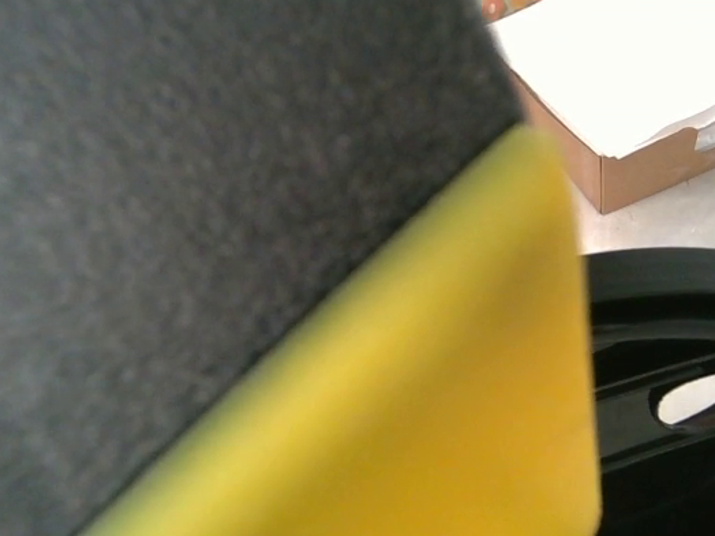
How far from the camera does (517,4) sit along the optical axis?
528 millimetres

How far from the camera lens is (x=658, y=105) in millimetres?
359

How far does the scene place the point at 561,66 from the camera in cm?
41.7

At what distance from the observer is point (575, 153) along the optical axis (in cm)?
39.3

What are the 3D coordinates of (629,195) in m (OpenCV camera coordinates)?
(0.195, -0.052, 0.387)

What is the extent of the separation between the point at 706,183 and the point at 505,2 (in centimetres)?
25.8

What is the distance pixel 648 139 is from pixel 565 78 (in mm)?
91

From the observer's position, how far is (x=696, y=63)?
0.37 meters

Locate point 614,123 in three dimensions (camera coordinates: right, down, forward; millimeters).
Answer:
(174, -98, 363)

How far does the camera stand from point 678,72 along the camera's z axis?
370 millimetres

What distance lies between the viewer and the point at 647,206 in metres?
0.39

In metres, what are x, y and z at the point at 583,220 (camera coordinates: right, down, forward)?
(0.169, -0.036, 0.403)

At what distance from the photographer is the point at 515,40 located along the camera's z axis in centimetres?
45.7

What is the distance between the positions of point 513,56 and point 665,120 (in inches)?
5.59

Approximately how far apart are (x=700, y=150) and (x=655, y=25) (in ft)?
0.36

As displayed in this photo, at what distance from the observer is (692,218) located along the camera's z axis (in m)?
0.37
